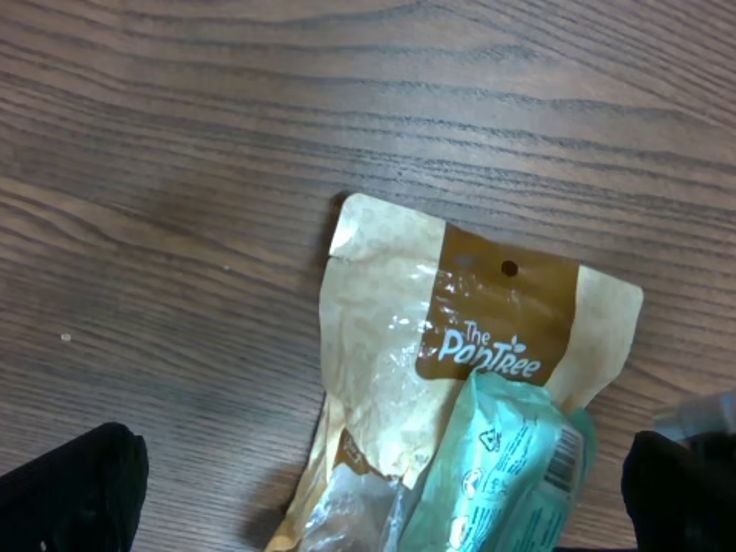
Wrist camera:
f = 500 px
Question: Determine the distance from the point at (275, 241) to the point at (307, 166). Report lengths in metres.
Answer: The distance of the point at (275, 241) from the point at (307, 166) is about 0.036 m.

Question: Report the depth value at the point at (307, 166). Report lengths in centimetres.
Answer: The distance between the lens and the point at (307, 166) is 21.5 cm.

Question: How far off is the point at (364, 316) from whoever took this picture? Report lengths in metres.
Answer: The depth of the point at (364, 316) is 0.199 m.

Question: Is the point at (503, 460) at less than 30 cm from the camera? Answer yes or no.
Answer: yes

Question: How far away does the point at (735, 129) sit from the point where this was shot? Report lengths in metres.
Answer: Measured from the camera, the point at (735, 129) is 0.233 m away.

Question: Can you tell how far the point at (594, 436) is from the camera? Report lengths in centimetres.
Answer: The z-distance from the camera to the point at (594, 436) is 25.6 cm.

